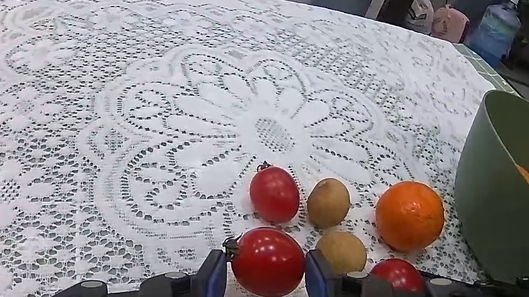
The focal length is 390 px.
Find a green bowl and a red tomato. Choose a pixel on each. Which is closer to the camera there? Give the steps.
Green bowl: pixel (512, 232), depth ≈ 19.3 cm
Red tomato: pixel (266, 260), depth ≈ 14.5 cm
Compare the depths: 14.5 < 19.3
Closer: red tomato
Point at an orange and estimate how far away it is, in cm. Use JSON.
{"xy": [409, 209], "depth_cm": 21.2}
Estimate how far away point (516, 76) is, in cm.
228.0
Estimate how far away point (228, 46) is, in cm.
35.0
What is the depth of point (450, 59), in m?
0.56
